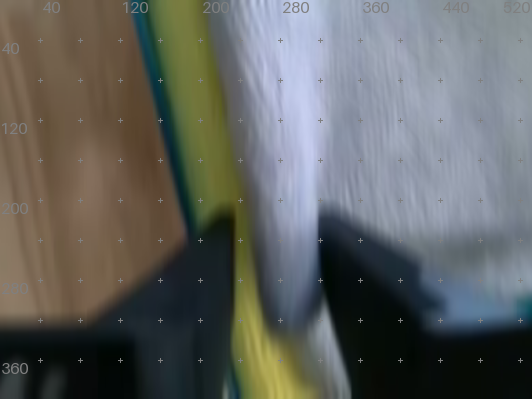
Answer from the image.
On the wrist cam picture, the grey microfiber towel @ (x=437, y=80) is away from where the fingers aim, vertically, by 0.8 inches up.
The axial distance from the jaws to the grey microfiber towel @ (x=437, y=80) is 3.0 inches.
